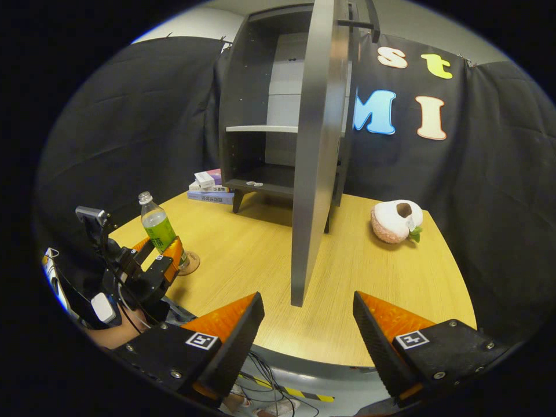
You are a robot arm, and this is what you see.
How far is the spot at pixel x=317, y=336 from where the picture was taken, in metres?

0.237

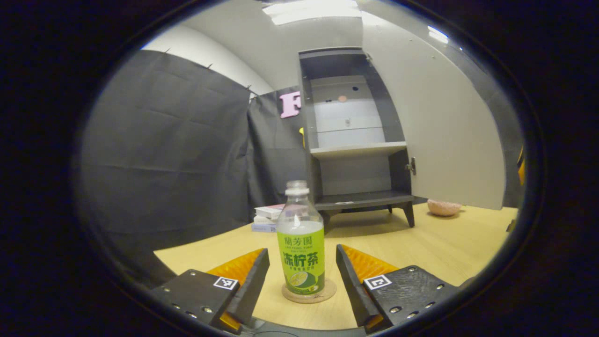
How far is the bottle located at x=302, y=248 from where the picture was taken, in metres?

0.151

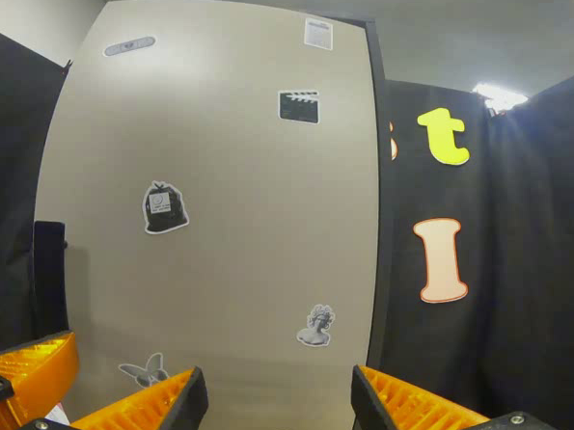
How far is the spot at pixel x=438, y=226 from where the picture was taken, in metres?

0.875

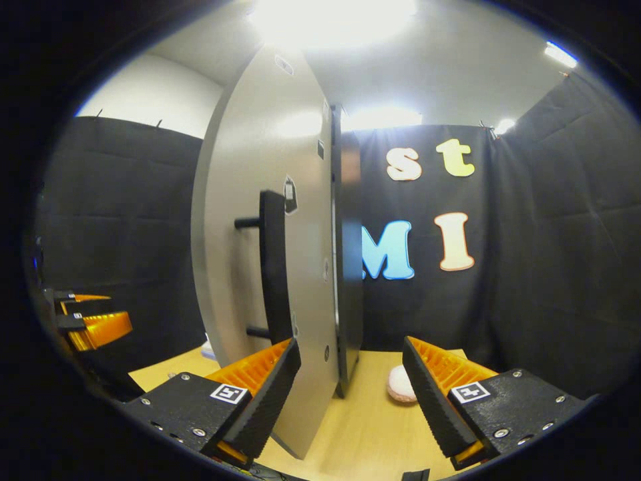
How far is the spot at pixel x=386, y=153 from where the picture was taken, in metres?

0.991

